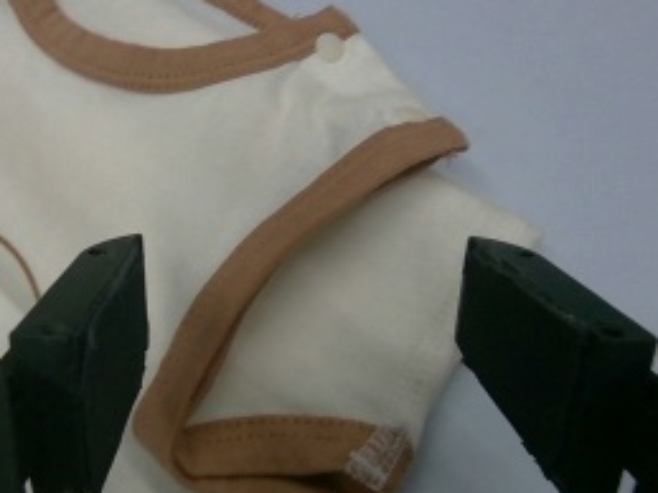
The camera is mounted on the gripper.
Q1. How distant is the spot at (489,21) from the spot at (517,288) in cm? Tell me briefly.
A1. The estimated distance from the spot at (489,21) to the spot at (517,288) is 13.1cm.

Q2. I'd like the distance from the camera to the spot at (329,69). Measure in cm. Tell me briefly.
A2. The distance from the camera to the spot at (329,69) is 16.9cm.

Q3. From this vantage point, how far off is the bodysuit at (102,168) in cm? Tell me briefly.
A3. Looking through the camera, the bodysuit at (102,168) is about 14.7cm away.

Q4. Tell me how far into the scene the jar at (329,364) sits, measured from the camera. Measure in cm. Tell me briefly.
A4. I don't see any jar in this image.

